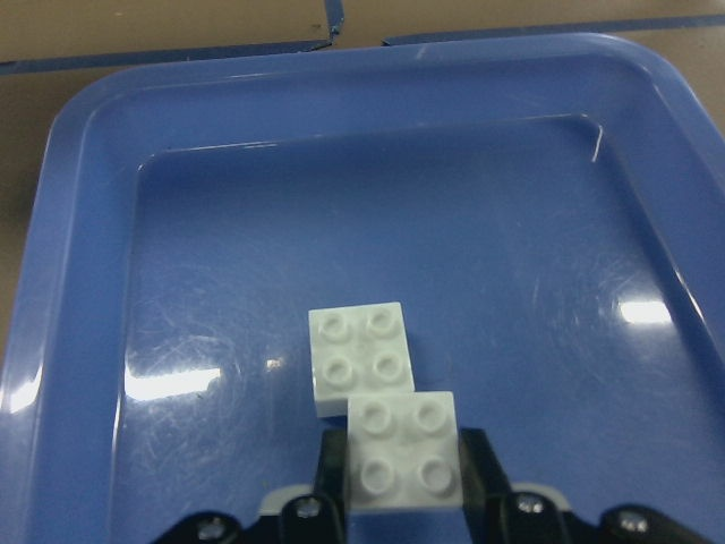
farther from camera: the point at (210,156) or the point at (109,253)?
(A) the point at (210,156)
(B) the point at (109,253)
(A) the point at (210,156)
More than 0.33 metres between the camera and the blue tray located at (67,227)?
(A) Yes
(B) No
(B) No
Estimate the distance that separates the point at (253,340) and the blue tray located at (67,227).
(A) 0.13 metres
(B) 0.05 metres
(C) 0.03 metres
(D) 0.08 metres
(D) 0.08 metres
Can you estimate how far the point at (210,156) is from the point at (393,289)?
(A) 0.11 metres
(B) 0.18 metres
(A) 0.11 metres
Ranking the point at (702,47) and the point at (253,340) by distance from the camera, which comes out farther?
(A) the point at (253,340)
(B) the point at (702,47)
(B) the point at (702,47)
